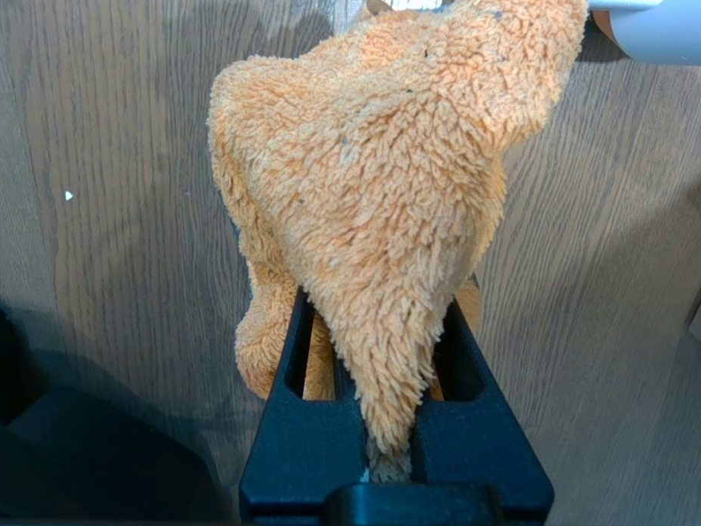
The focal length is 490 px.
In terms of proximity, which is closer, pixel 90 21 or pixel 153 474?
pixel 90 21

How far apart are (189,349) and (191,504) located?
0.528 ft

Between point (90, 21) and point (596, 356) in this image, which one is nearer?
point (90, 21)

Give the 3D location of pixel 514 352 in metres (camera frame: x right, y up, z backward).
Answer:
(0.155, -0.086, -0.476)

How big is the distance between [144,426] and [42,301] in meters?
0.164

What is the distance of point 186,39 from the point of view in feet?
1.118

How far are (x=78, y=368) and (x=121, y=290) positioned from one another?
11.0 centimetres

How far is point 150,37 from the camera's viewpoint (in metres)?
0.340

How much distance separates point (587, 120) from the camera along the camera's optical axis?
0.380 metres

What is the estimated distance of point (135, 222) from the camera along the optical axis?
0.409 m

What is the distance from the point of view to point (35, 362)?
0.474 meters

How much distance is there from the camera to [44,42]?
1.116 ft

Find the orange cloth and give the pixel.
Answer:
[373,180]

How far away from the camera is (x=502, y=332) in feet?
1.528

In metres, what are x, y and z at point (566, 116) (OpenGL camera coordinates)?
(0.163, 0.111, -0.379)

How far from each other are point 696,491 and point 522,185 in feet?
1.394

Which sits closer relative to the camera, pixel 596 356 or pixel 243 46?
pixel 243 46

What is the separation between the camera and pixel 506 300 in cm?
45.0
